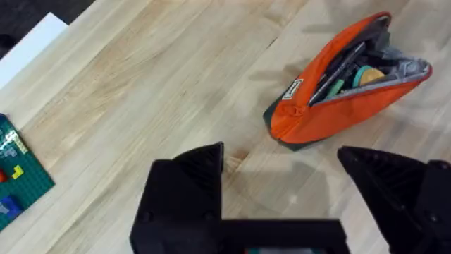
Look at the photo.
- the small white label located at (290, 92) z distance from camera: 37.6 cm
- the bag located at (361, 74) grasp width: 10.8 cm
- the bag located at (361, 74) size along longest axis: 22.9 cm
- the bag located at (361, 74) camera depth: 38.5 cm
